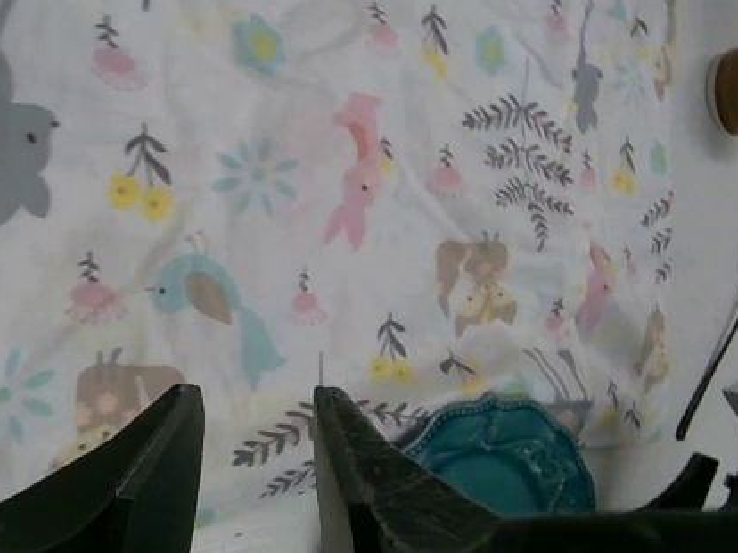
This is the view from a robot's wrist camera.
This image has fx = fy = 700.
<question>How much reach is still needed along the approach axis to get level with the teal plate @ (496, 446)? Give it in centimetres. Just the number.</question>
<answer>11.7</answer>
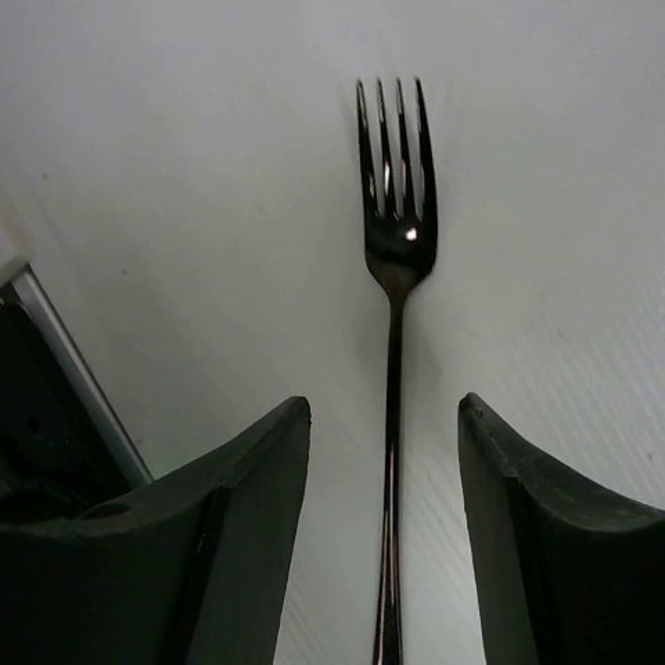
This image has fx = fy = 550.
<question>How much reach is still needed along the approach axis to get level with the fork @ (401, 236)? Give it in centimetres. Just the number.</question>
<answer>5.1</answer>
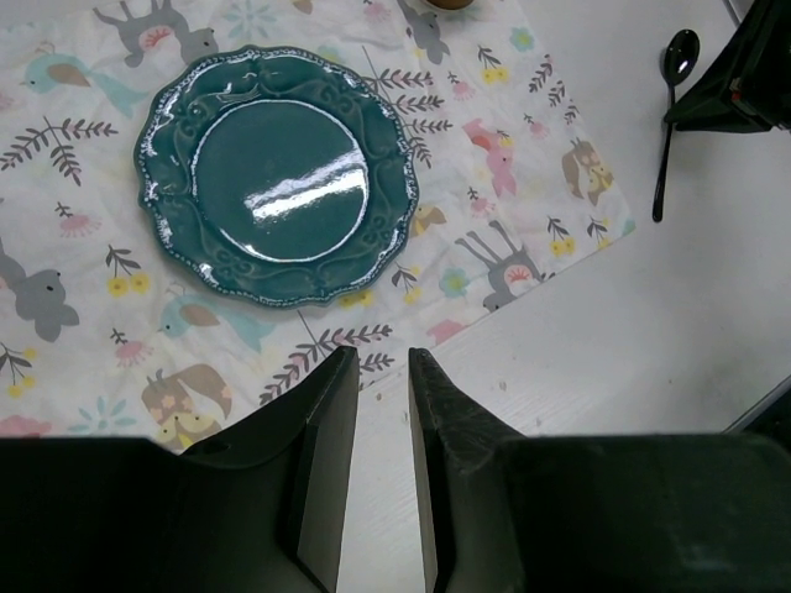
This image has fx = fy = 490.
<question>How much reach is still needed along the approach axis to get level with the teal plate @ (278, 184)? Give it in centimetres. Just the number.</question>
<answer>22.5</answer>
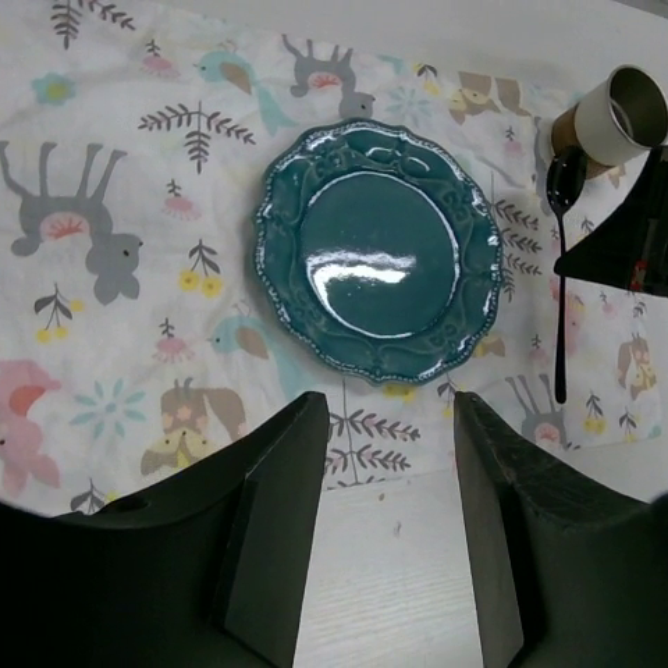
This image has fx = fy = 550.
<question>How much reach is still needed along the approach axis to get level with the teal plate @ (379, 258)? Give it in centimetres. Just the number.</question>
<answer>23.5</answer>
